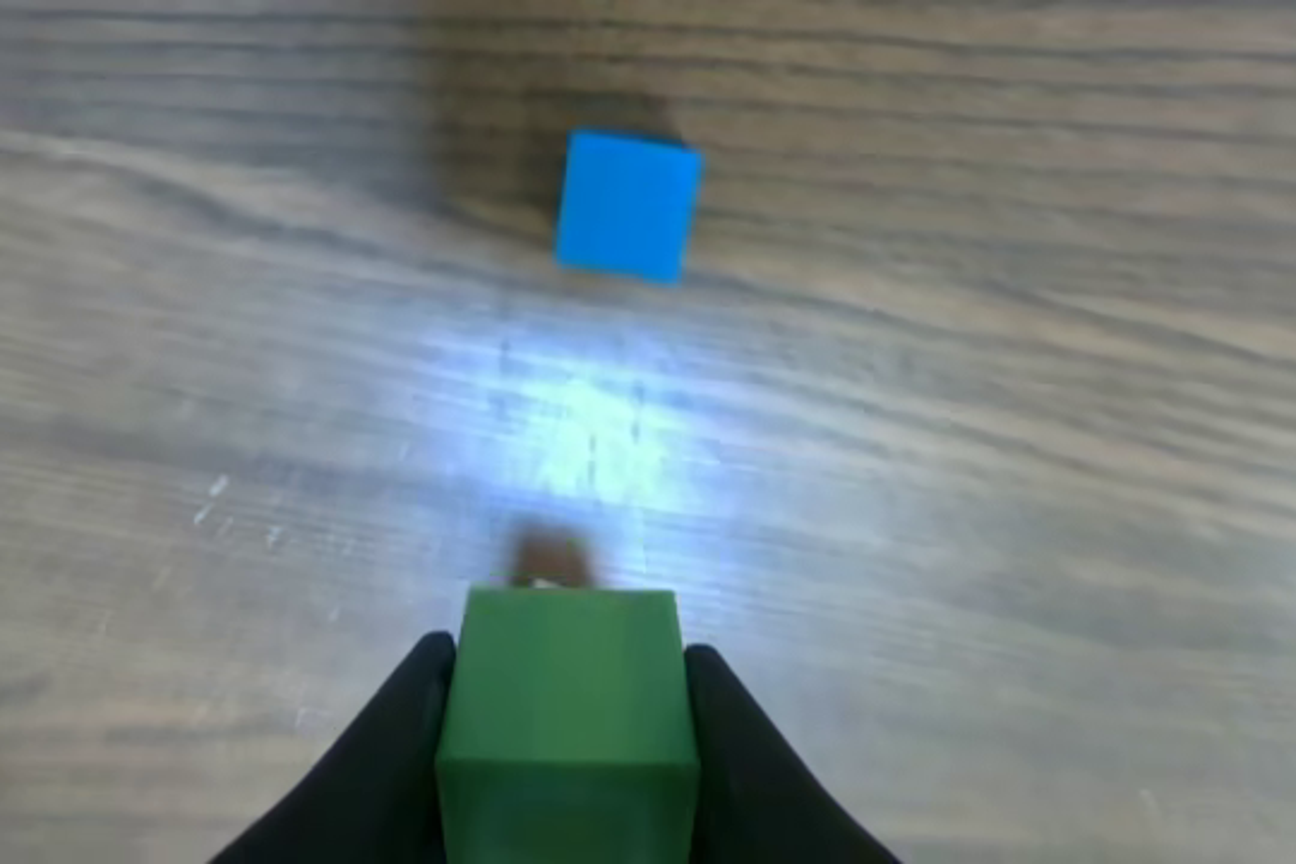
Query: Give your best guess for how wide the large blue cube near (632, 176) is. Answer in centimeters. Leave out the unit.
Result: 2.7
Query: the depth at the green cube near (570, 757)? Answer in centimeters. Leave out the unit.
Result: 7.3
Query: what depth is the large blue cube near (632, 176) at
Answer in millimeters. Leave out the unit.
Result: 157
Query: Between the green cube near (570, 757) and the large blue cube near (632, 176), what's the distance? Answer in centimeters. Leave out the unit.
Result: 11.8
